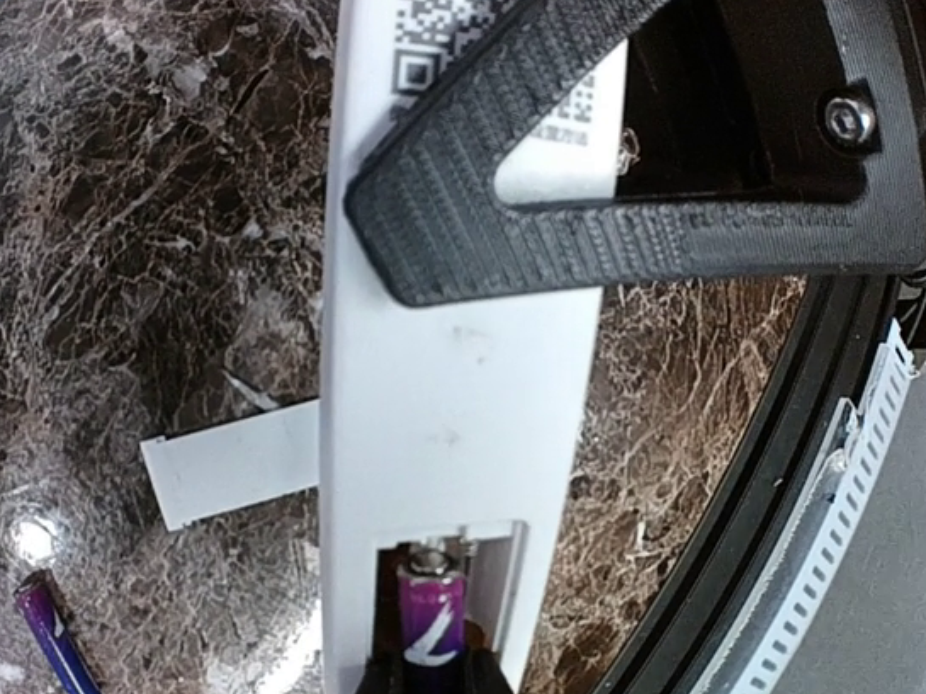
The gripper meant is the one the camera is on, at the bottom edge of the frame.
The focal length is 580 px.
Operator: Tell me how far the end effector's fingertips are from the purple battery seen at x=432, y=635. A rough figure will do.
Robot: 2 cm.
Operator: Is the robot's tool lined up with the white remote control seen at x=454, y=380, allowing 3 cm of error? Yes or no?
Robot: No.
